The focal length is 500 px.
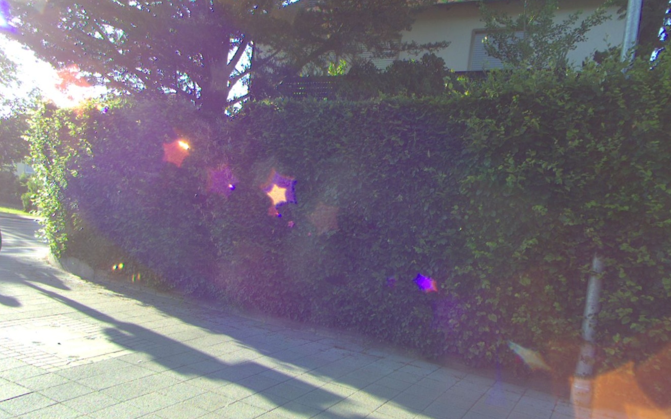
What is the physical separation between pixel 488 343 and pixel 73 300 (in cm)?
549

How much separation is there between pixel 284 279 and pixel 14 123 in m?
32.3

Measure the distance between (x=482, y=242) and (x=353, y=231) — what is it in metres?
1.52

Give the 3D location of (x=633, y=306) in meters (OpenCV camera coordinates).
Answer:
(2.73, 0.86, 4.59)

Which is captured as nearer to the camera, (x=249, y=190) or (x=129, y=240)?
(x=249, y=190)

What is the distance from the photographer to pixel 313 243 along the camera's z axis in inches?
245

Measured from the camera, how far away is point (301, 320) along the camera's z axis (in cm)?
643

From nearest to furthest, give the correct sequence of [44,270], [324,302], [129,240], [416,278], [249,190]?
[416,278]
[324,302]
[249,190]
[129,240]
[44,270]

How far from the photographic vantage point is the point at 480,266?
527 cm

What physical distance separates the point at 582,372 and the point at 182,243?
542cm

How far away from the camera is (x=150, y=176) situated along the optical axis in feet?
24.4

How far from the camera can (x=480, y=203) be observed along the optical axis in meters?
5.25

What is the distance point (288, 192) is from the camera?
6366 mm

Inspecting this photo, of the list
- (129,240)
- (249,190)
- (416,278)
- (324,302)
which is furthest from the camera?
(129,240)

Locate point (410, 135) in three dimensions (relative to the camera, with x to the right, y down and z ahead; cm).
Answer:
(83, -78, 563)

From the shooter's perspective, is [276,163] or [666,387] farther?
[276,163]

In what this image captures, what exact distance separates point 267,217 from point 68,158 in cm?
427

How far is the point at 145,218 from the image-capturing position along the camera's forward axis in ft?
25.1

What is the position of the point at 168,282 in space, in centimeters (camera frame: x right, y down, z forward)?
(-255, 107, 757)

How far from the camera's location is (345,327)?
20.0 feet

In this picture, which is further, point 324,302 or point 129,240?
point 129,240

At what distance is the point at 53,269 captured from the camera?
9380mm

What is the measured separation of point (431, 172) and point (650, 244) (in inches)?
83.5
